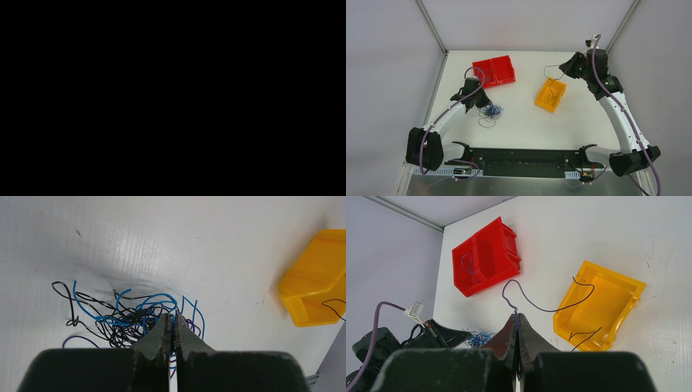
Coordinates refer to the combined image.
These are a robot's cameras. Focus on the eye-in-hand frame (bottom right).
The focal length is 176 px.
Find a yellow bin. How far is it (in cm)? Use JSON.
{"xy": [627, 284], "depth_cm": 32.3}
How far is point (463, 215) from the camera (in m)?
0.787
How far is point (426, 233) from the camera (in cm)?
85.8
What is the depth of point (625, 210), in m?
0.406
